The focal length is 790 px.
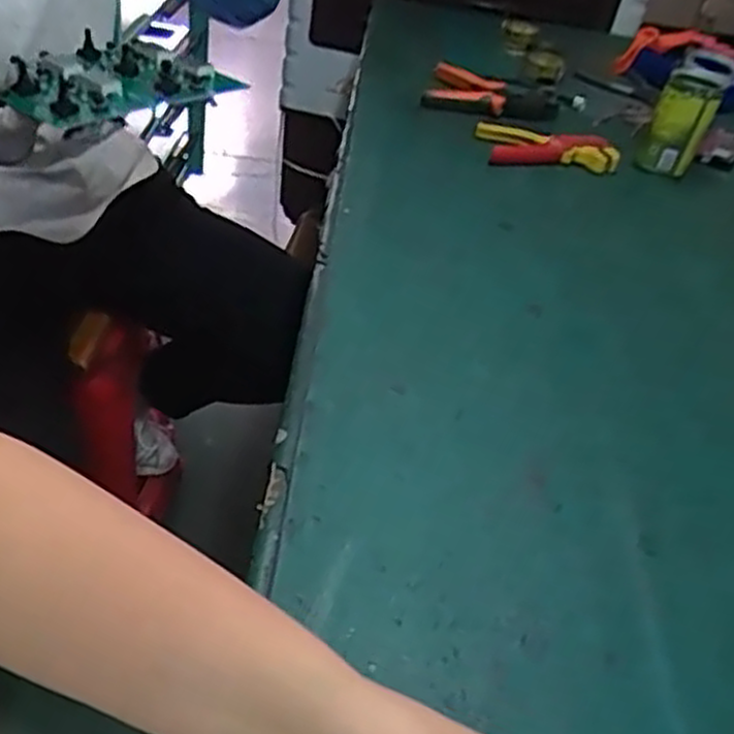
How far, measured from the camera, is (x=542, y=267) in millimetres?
833

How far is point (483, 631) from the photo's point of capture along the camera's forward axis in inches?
18.24

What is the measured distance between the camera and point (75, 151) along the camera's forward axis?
0.899 meters

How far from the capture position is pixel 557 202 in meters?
0.964

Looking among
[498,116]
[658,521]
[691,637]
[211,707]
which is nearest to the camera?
[211,707]

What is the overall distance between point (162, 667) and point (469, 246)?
644 mm

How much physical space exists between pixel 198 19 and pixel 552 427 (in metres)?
1.666

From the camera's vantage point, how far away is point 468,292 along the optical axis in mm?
795

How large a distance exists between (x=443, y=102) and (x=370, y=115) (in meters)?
0.098

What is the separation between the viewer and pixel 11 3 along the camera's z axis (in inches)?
30.85

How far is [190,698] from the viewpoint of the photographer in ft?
0.927

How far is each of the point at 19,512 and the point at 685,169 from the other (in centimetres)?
95.2

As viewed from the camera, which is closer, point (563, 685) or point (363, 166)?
point (563, 685)

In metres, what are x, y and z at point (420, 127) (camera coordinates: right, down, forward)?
(0.066, -0.310, 1.087)

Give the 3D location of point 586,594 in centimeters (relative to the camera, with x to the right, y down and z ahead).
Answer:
(13.5, 14.1, 49.9)

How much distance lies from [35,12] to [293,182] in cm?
113.1

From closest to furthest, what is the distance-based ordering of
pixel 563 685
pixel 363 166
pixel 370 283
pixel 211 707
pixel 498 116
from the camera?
pixel 211 707 < pixel 563 685 < pixel 370 283 < pixel 363 166 < pixel 498 116

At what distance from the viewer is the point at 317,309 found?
2.328 feet

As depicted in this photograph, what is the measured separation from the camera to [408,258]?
32.76 inches

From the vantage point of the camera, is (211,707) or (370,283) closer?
(211,707)

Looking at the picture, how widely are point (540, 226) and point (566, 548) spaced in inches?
18.40

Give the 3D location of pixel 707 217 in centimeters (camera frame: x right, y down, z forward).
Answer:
(39.2, -17.0, 99.6)

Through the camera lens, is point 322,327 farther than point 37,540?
Yes
